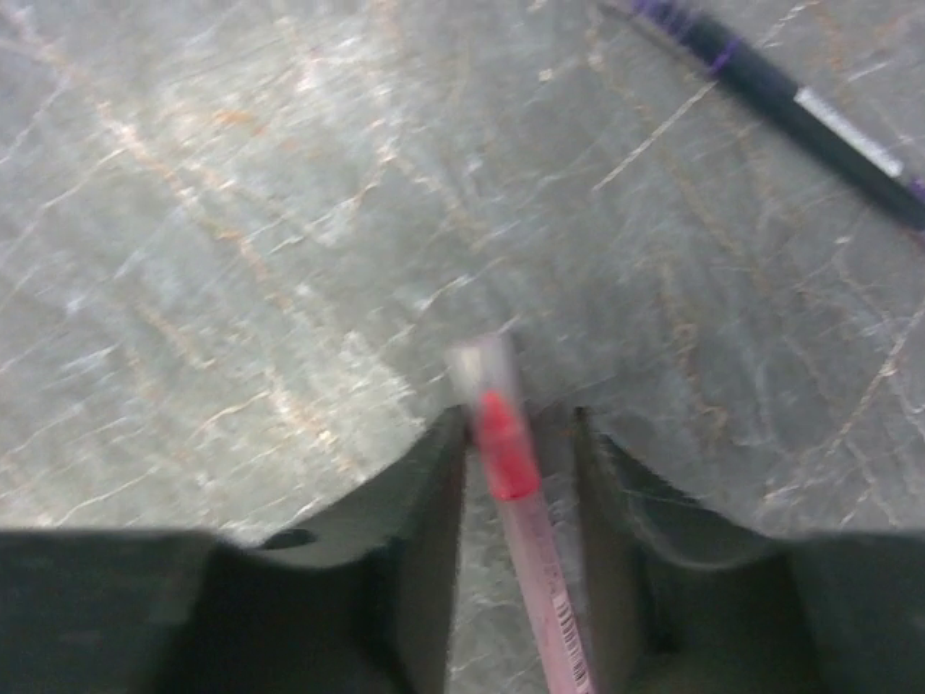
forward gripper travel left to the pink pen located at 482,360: 0.011 m
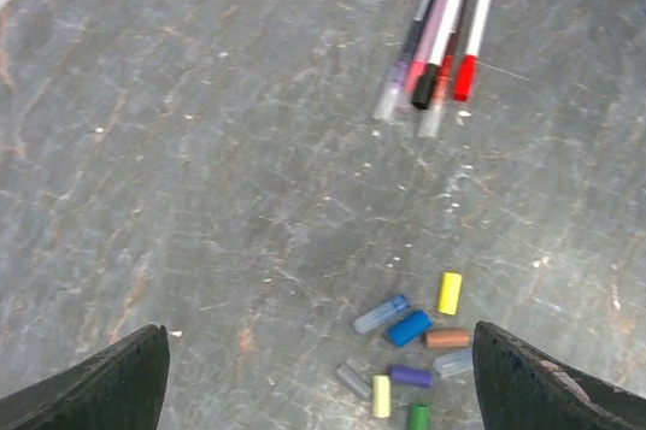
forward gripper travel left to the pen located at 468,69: 0.291 m
